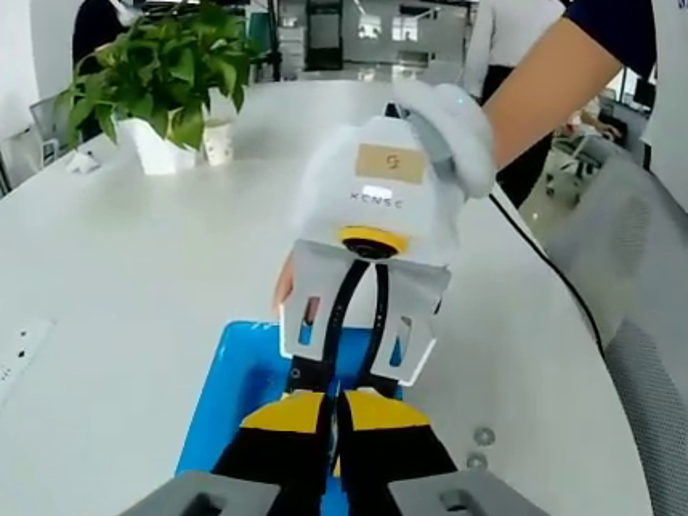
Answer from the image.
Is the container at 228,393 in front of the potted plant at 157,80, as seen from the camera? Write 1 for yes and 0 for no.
1

